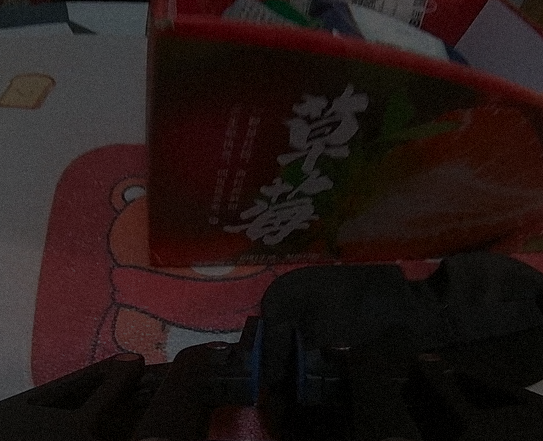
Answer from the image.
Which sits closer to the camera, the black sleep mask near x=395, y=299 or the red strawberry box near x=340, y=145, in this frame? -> red strawberry box
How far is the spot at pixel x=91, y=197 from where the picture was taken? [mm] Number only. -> 217
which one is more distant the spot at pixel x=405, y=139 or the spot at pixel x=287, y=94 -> spot at pixel x=405, y=139
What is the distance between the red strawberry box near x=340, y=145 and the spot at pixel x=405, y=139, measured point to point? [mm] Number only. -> 27
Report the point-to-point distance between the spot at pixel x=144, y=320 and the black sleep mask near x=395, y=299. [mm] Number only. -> 119
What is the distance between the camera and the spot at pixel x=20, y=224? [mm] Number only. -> 194
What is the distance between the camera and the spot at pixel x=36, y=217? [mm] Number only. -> 199
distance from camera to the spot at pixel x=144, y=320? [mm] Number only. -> 182
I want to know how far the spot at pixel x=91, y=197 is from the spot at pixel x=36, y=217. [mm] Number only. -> 34
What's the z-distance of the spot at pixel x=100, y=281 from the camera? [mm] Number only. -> 188
